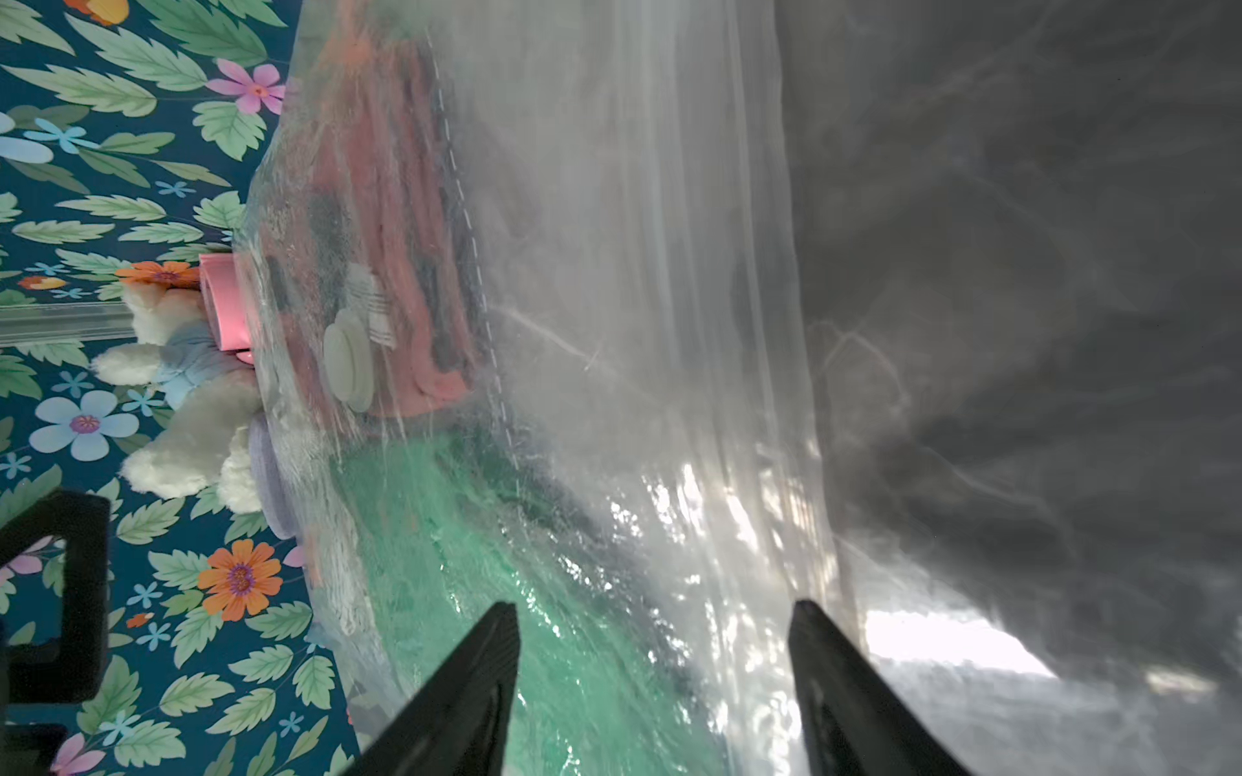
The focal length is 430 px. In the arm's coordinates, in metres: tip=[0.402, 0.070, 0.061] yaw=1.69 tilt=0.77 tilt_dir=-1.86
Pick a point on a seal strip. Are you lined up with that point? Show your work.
Seal strip: pixel (758, 337)
Where the gripper would land if lowered straight down: (748, 535)
Error right in the image ≈ 0.001 m
Error up in the image ≈ 0.055 m
Image right, in the arm's axes = (cos(yaw), sin(yaw)) = (cos(1.69), sin(1.69)) = (-0.119, 0.993)
Image up, in the arm's axes = (-sin(yaw), cos(yaw)) = (-0.993, -0.119)
Move = error right * image right + error up * image up = 0.001 * (-0.119, 0.993) + 0.055 * (-0.993, -0.119) = (-0.055, -0.006) m
Goal = tip + move = (0.402, 0.070) + (-0.055, -0.006) = (0.347, 0.064) m
Length of the move = sqrt((-0.055)^2 + (-0.006)^2) = 0.055 m
Lined up (within 0.02 m)? 0.055 >= 0.02, so no
